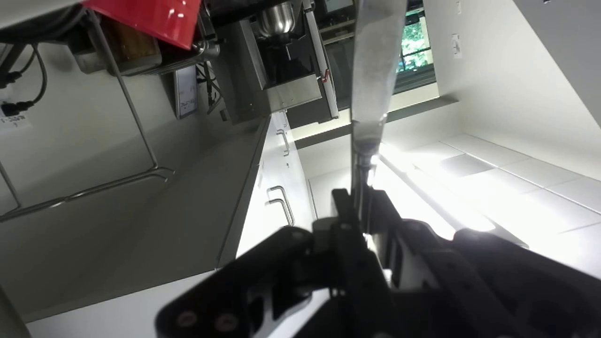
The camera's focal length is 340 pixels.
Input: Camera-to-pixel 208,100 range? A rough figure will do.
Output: 1.7m
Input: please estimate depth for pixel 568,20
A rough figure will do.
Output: 2.9m
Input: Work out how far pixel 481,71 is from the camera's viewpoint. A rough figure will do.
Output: 4.0m
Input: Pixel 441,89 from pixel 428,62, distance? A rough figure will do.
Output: 0.4m
